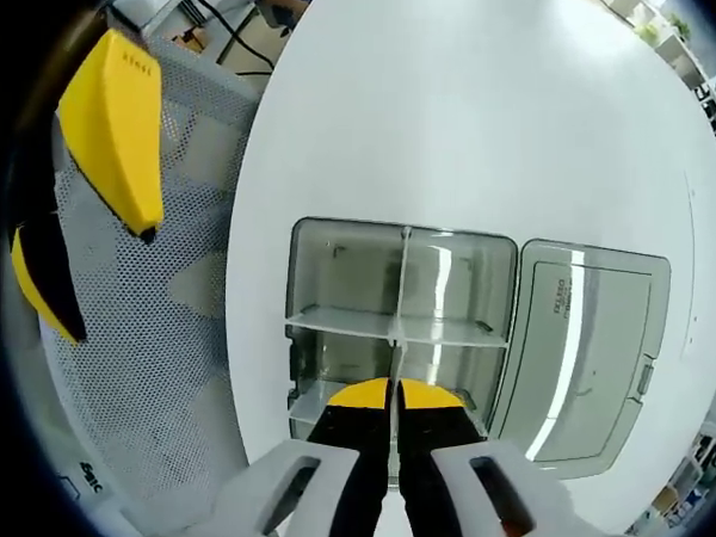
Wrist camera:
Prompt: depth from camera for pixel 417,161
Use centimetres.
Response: 16 cm.

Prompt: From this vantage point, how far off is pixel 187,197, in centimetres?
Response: 17 cm.

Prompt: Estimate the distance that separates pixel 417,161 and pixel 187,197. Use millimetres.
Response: 187 mm.

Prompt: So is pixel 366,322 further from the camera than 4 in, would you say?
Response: Yes.

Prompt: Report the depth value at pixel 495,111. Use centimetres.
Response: 15 cm.

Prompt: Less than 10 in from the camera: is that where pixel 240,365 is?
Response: Yes.

